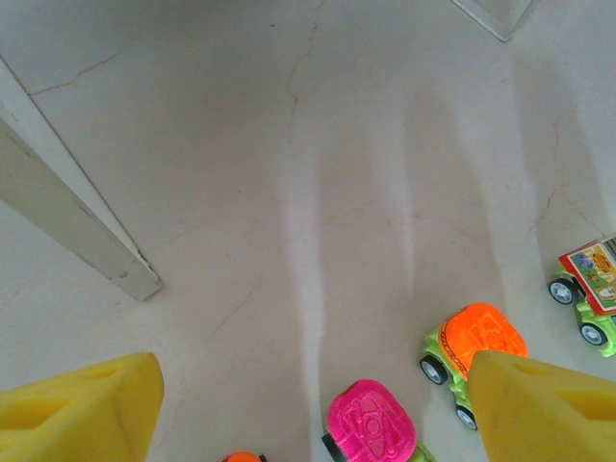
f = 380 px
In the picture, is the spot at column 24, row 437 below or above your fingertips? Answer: The spot at column 24, row 437 appears below the fingertips in the picture.
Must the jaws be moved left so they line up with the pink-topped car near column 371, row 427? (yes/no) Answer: No.
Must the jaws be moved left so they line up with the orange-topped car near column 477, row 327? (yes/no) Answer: No.
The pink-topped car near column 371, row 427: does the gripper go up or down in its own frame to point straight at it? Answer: For pointing at the pink-topped car near column 371, row 427, the required vertical shift in the tool frame is down.
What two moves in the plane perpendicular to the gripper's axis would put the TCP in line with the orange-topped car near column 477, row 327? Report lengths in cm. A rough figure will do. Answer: Move the gripper 6 cm right and 2 cm down.
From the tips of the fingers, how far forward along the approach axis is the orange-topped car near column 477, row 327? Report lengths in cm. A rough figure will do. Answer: About 4 cm along the axis.
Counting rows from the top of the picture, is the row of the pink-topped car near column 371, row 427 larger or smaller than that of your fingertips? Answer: The row number is larger for the pink-topped car near column 371, row 427.
